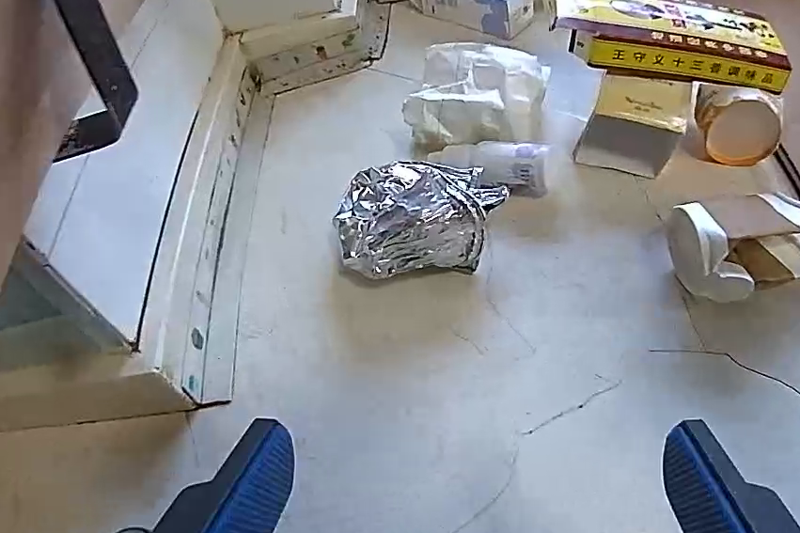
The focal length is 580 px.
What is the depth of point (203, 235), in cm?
30.1
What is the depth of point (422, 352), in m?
0.272
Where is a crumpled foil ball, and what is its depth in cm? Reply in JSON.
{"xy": [413, 220], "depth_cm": 26.8}
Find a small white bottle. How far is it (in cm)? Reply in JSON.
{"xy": [507, 164], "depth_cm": 30.2}
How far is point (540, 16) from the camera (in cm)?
42.9
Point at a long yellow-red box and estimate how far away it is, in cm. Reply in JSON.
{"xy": [680, 41], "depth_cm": 28.7}
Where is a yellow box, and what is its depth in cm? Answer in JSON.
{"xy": [638, 110], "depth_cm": 29.5}
